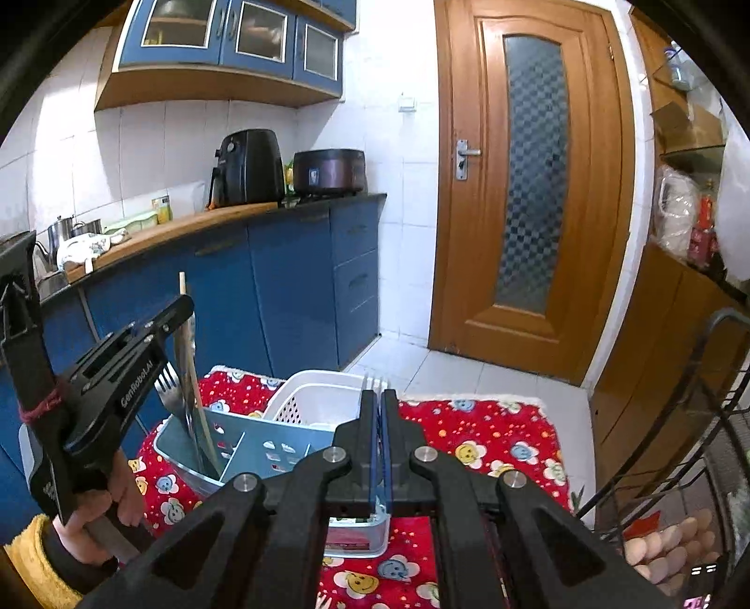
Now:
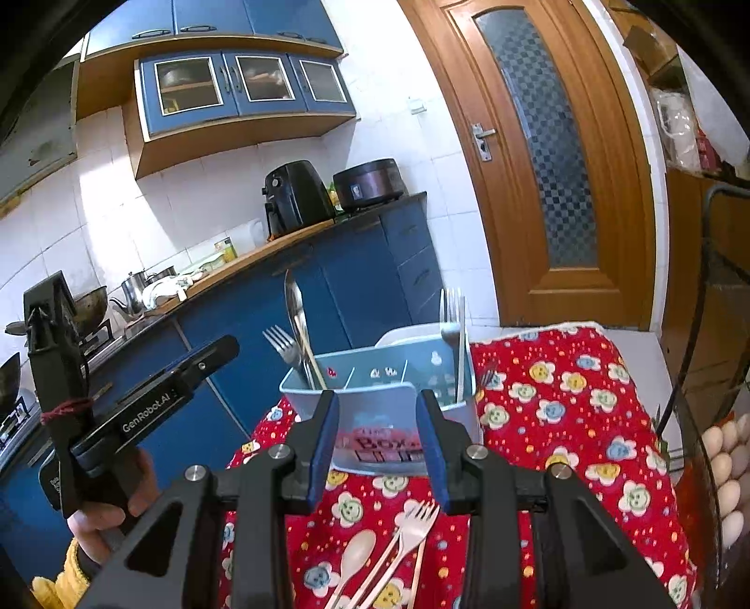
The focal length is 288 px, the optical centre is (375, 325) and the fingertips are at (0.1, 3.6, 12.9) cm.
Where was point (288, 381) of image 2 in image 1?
[166, 431]
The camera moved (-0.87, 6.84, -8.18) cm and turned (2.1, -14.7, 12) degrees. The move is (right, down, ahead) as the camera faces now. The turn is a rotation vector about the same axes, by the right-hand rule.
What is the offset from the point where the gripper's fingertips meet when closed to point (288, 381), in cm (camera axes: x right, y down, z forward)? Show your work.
Match in image 1: (166, 431)
Lens distortion: too large to triangulate
Depth ≈ 30.2 cm
Right of the camera ≈ -9.5 cm
Down from the camera ≈ 6.1 cm
Offset = (right, down, depth) - fingertips = (-9.5, 6.1, 30.2) - (0.1, 3.6, 12.9) = (-9.6, 2.5, 17.3) cm
Would the fingertips close on that exact spot? no
